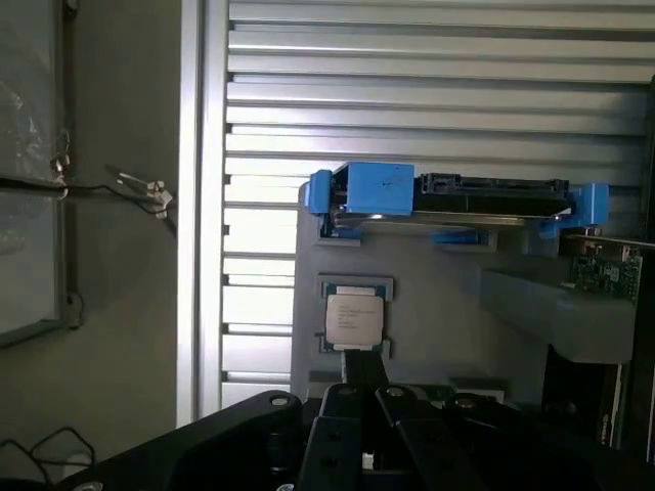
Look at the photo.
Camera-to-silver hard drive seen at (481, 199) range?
163 mm
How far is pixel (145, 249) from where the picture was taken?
1152 mm
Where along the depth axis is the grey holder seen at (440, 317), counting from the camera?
314 mm
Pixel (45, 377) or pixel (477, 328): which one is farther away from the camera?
Pixel (45, 377)
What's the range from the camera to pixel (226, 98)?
318 mm
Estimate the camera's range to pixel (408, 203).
158 mm
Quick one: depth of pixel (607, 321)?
175 mm
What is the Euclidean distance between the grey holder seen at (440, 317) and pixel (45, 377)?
1307 mm
